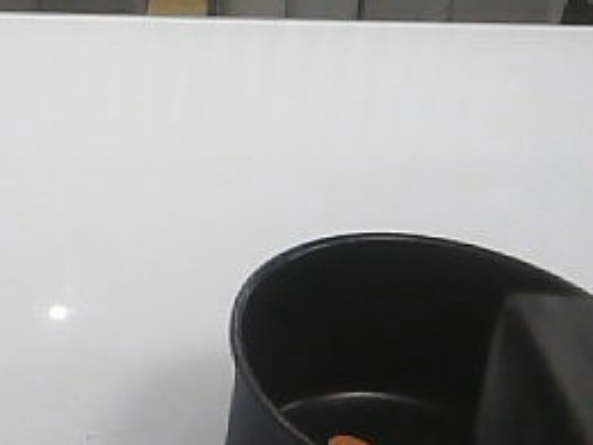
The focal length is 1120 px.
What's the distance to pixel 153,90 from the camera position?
0.799 metres
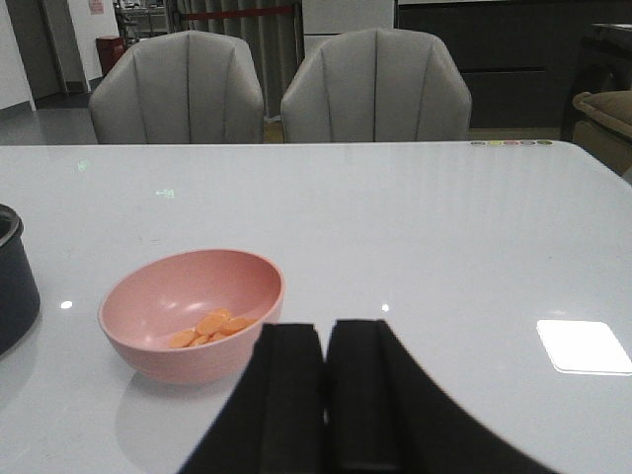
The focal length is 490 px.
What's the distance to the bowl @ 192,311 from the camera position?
0.418 metres
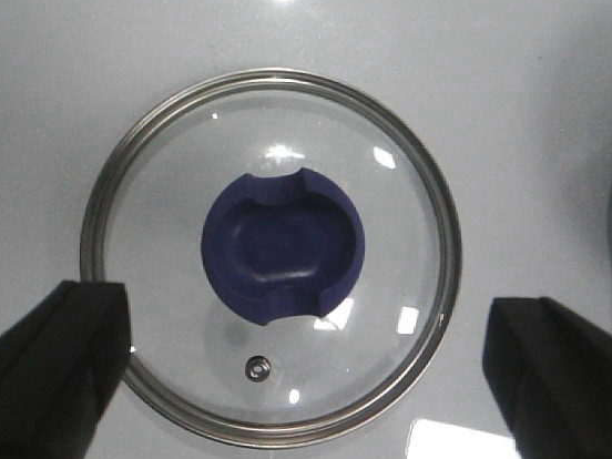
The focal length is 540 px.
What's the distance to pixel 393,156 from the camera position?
0.266 metres
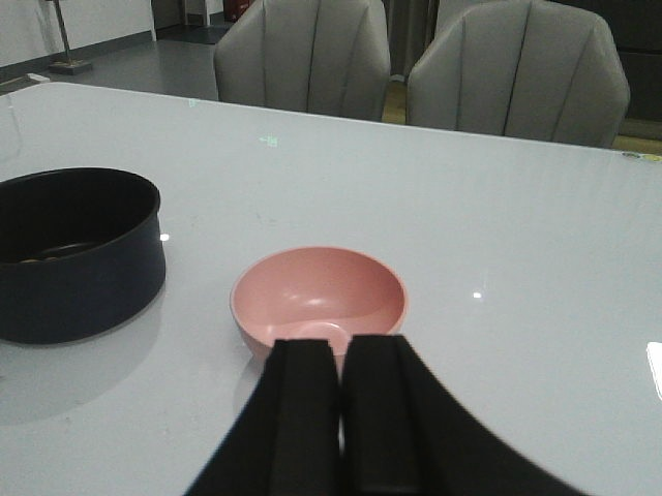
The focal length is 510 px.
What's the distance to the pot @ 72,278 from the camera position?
0.391 metres
